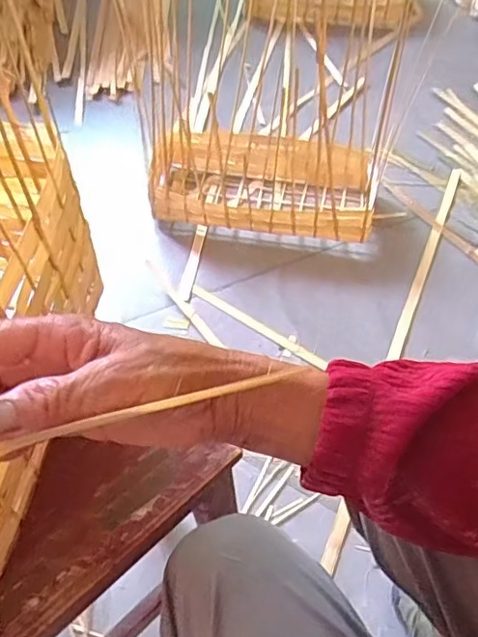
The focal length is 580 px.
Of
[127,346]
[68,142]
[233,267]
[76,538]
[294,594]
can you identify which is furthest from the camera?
[68,142]

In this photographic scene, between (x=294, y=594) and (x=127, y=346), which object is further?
(x=294, y=594)

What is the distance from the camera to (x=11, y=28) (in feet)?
5.098

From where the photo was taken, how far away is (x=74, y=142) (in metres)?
1.376

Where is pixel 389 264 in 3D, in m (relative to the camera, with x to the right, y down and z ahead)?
(0.288, -0.091, 1.134)

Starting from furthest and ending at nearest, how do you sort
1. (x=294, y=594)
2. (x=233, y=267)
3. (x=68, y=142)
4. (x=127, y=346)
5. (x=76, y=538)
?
(x=68, y=142)
(x=233, y=267)
(x=76, y=538)
(x=294, y=594)
(x=127, y=346)

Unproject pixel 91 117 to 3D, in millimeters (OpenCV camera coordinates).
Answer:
(-343, -450, 1427)

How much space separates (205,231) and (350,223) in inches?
11.01

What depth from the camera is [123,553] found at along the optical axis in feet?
1.383

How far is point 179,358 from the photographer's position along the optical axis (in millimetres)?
282

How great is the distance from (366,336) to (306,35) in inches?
40.63

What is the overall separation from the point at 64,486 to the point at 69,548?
5.0 centimetres

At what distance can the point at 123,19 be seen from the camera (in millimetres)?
1607

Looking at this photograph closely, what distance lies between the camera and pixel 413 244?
116.0 centimetres

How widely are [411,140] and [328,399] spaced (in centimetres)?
118.8

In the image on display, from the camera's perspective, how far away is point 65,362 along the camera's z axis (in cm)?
28.5

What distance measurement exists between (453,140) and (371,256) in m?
0.396

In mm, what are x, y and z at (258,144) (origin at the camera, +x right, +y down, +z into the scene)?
(39, -343, 1255)

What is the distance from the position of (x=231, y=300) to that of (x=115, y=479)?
63.5 cm

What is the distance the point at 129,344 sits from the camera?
11.20 inches

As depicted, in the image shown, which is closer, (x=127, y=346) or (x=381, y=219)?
(x=127, y=346)

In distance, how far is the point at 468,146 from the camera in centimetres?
132.0
